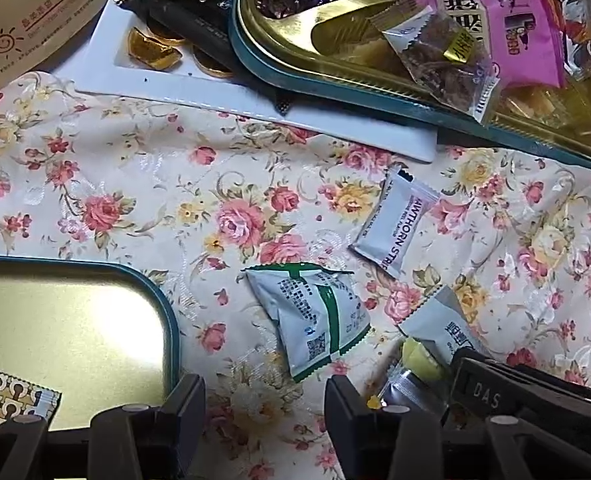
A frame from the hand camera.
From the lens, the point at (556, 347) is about 299mm away.
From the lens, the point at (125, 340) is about 247mm away.
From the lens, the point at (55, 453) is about 84mm away.
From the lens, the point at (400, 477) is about 73mm away.
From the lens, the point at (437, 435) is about 88mm away.
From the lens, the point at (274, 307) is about 253mm away.
